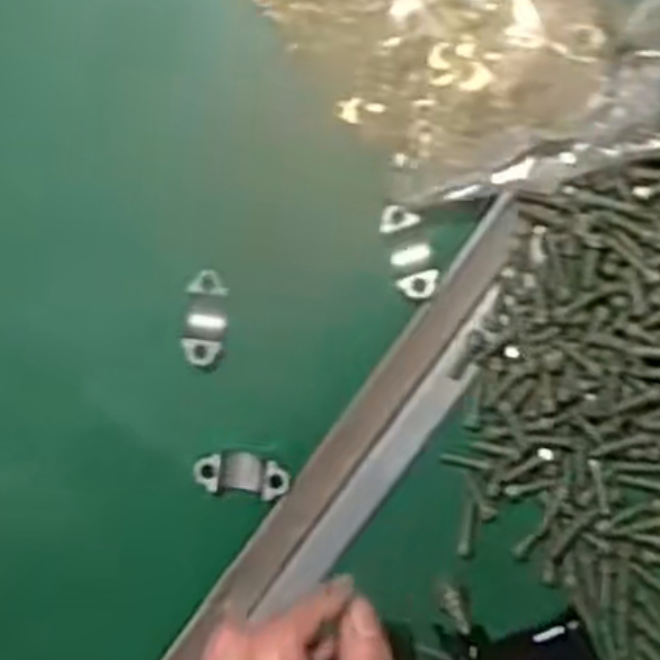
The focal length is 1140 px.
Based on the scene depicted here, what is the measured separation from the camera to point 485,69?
480mm

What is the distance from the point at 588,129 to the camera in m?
0.488

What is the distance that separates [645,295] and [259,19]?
0.212m

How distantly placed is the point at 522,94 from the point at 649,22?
0.192 ft

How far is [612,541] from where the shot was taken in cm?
54.8

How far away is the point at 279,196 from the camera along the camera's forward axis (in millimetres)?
530

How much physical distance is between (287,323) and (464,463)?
10.6cm

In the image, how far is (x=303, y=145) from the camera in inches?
20.50

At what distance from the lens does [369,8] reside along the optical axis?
0.484m

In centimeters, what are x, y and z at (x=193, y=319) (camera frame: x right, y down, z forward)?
(-6.5, -0.6, 54.3)

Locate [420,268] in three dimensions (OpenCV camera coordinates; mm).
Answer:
(42, -29, 526)

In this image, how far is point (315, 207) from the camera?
0.528 metres

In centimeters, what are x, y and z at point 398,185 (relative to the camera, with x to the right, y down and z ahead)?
(3.1, -6.5, 50.5)

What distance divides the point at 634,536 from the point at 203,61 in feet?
0.983

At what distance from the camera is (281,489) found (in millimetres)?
543

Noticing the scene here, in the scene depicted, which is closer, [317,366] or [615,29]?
[615,29]

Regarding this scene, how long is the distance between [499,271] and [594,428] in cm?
8.4

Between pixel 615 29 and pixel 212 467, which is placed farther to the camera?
pixel 212 467

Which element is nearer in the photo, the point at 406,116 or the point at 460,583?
the point at 406,116

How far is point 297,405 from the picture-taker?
0.546m

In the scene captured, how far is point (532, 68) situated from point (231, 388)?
0.673 ft
